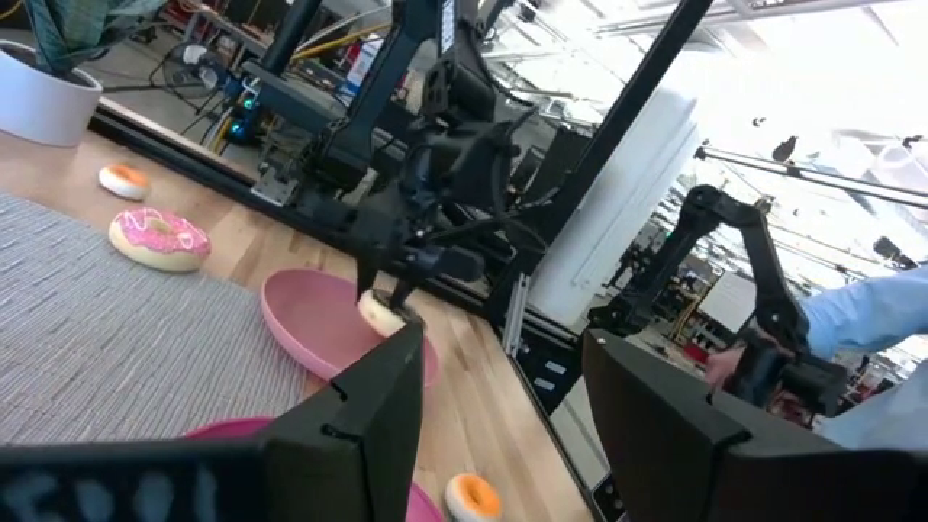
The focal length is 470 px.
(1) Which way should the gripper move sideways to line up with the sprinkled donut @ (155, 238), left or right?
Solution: left
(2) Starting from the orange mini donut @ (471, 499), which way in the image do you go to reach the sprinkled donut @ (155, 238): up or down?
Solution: up
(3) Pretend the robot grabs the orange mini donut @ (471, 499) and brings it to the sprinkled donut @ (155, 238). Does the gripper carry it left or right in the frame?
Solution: left
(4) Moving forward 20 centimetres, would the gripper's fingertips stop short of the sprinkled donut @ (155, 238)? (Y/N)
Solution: Y
